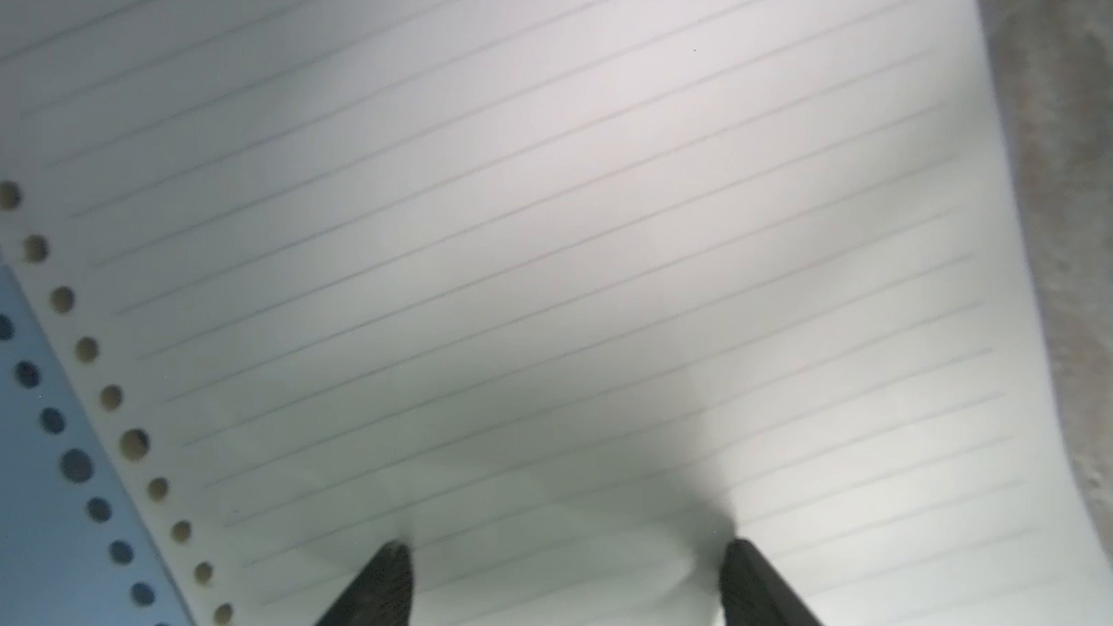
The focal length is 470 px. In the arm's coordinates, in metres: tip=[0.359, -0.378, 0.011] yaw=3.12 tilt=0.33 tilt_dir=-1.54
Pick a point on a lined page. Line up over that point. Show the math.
Lined page: pixel (513, 179)
Going straight down, the gripper lands at: (568, 549)
Error right in the picture ≈ -0.011 m
Error up in the picture ≈ 0.070 m
Picture right, in the arm's axes = (cos(yaw), sin(yaw)) = (cos(3.12), sin(3.12)) = (-1.000, 0.022)
Picture up, in the arm's axes = (-sin(yaw), cos(yaw)) = (-0.022, -1.000)
Move = error right · picture right + error up · picture up = -0.011 · (-1.000, 0.022) + 0.070 · (-0.022, -1.000) = (0.009, -0.070) m
Target = tip + move = (0.359, -0.378) + (0.009, -0.070) = (0.368, -0.448) m
Length of the move = √(0.009² + (-0.070)²) = 0.071 m
Lined up before moving (within 0.02 m)? 0.071 ≥ 0.02, so no
